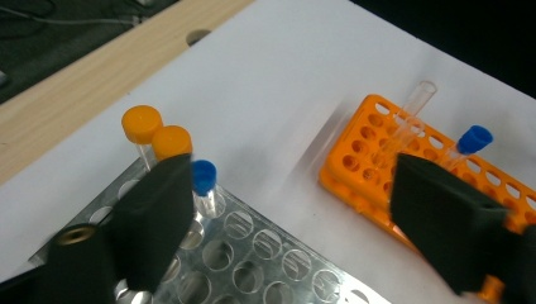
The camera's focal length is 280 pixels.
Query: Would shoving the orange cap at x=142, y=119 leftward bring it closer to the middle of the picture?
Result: no
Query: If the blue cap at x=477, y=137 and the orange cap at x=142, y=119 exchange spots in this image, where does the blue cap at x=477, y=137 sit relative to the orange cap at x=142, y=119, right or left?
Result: left
